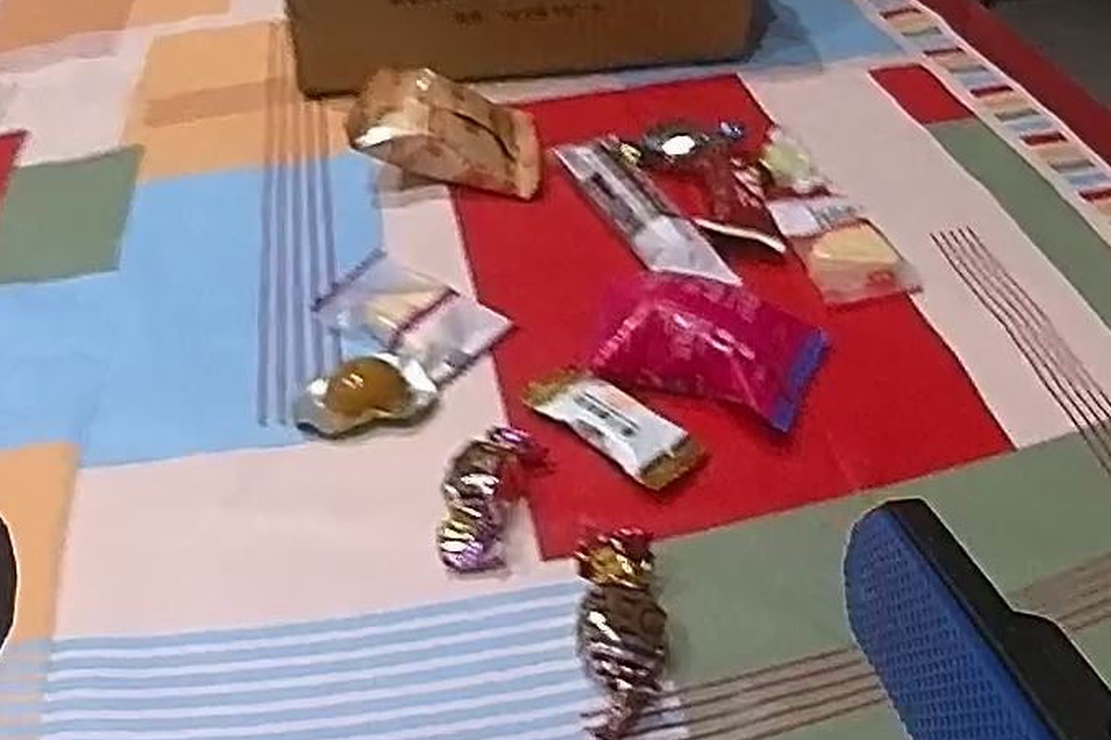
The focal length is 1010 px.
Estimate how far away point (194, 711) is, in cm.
24.0
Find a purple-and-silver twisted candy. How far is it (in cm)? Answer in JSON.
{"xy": [481, 499], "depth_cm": 27.5}
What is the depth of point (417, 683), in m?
0.244
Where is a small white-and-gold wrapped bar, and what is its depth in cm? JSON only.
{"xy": [611, 425], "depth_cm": 30.0}
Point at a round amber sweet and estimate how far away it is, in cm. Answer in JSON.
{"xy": [361, 397], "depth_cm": 32.1}
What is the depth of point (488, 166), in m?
0.422
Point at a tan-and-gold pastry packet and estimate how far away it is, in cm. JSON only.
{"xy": [452, 130], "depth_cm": 42.1}
